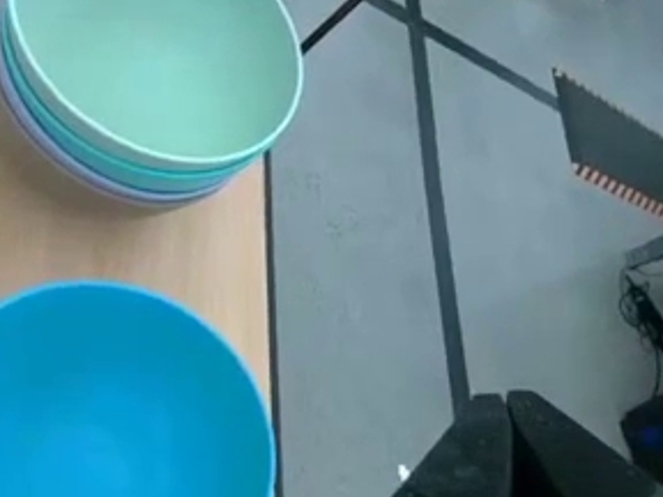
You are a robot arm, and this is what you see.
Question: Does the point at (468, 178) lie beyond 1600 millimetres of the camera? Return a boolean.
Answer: True

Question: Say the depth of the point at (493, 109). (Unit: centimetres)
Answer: 253.3 centimetres

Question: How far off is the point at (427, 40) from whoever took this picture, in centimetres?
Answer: 242.9 centimetres

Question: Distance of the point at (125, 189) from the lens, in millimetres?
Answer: 407 millimetres

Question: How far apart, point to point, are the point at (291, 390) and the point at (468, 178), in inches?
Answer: 39.5 inches

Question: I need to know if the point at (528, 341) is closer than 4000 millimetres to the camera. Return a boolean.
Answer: True

